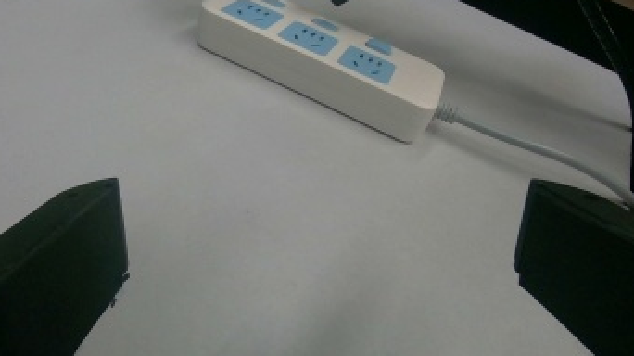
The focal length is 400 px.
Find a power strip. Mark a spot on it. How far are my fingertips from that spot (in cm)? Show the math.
Where the fingertips would meet: pixel (318, 191), depth: about 11.4 cm
Power strip: pixel (342, 67), depth: about 24.7 cm
Ahead = object depth - fingertip depth = 24.7 - 11.4 = 13.3 cm
Right of the fingertips: about 2.6 cm
Down from the fingertips: about -6.7 cm
Straight-line distance = sqrt(ahead^2 + right^2 + down^2) = sqrt(13.3^2 + 2.6^2 + (-6.7)^2) = 15.1 cm
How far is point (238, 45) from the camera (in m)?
0.264
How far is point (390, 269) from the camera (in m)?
0.182
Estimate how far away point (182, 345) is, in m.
0.136
